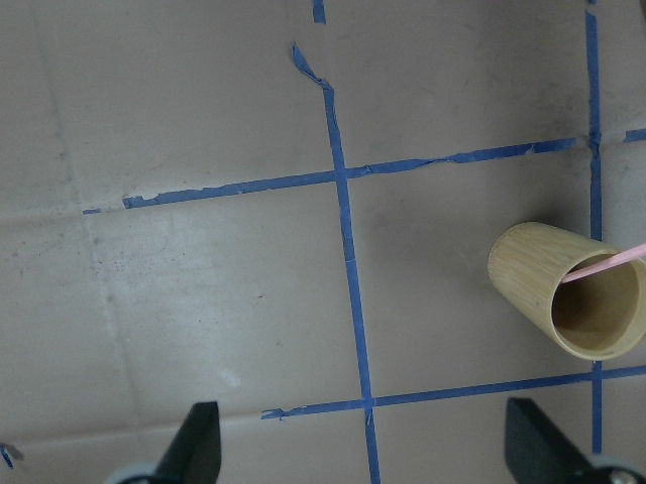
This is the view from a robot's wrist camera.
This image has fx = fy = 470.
<question>how much do we translate the arm in the plane perpendicular to the gripper's axis to target the tan cup at pixel 535,277
(in centimeters)</question>
<answer>14.9 cm to the right, 1.2 cm up</answer>
<question>Along the gripper's pointing direction, would the tan cup at pixel 535,277 lie beyond a 10 cm advance? Answer yes or no.</question>
<answer>Yes</answer>
